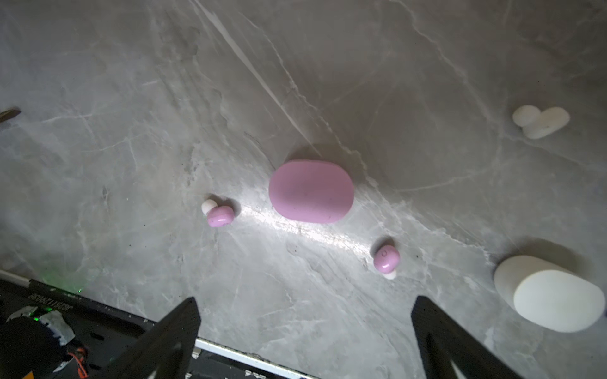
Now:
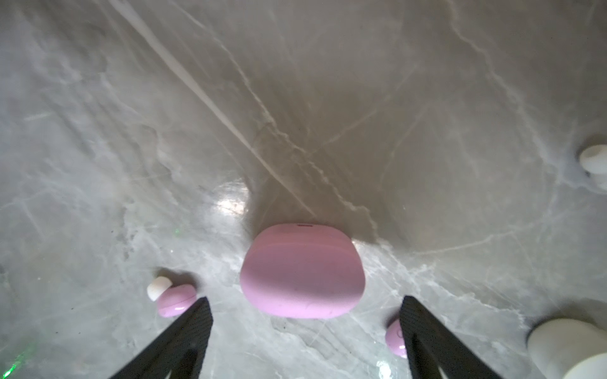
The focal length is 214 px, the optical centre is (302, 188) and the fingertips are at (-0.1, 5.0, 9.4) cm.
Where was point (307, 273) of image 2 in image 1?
[313, 186]
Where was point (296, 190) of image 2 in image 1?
[309, 137]
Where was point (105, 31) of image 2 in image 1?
[200, 31]
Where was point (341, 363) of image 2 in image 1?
[339, 288]
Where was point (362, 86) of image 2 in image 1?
[355, 64]
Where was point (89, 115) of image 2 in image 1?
[181, 82]
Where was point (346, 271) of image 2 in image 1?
[342, 187]
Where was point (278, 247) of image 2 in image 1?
[295, 165]
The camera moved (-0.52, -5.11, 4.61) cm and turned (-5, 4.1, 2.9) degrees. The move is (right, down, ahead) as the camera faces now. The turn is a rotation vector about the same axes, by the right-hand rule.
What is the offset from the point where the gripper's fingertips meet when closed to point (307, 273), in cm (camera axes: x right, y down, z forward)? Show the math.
Match in image 1: (313, 186)
Lens distortion: small
Without the rotation = (313, 186) rotated by (5, -4.1, -2.9) degrees = (297, 167)
Shift in y = 167 - 273 = -106 px
Pixels from centre = 167 - 188 = -21 px
Depth = (focal length · move down - pixels from centre · move ahead) / shift = (214 · (-5.11) - (-21) · 4.61) / (-106) = (-1093.54 - (-96.81)) / (-106) = -996.73 / (-106) = 9.4 cm
Right of the camera ≈ 0.2 cm
Down from the camera ≈ 3.5 cm
From the fingertips = (right, down, depth) - fingertips = (0.2, 3.5, 9.4) - (-0.1, 5.0, 9.4) = (0.3, -1.5, 0.0) cm
Would closing now pinch that exact spot? maybe
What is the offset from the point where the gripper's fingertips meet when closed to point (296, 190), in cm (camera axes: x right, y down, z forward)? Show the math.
Match in image 1: (309, 137)
Lens distortion: small
Without the rotation = (309, 137) rotated by (5, -4.1, -2.9) degrees = (291, 117)
Shift in y = 117 - 190 = -73 px
Pixels from centre = 117 - 188 = -71 px
Depth = (focal length · move down - pixels from centre · move ahead) / shift = (214 · (-5.11) - (-71) · 4.61) / (-73) = (-1093.54 - (-327.31)) / (-73) = -766.23 / (-73) = 10.5 cm
Right of the camera = (x - centre x) · depth / focal length = (296 - 302) · 10.5 / 214 = -0.3 cm
Down from the camera = (y - centre y) · depth / focal length = (190 - 188) · 10.5 / 214 = 0.1 cm
From the fingertips = (right, down, depth) - fingertips = (-0.3, 0.1, 10.5) - (-0.1, 5.0, 9.4) = (-0.2, -4.9, 1.1) cm
Would closing now pinch that exact spot? no
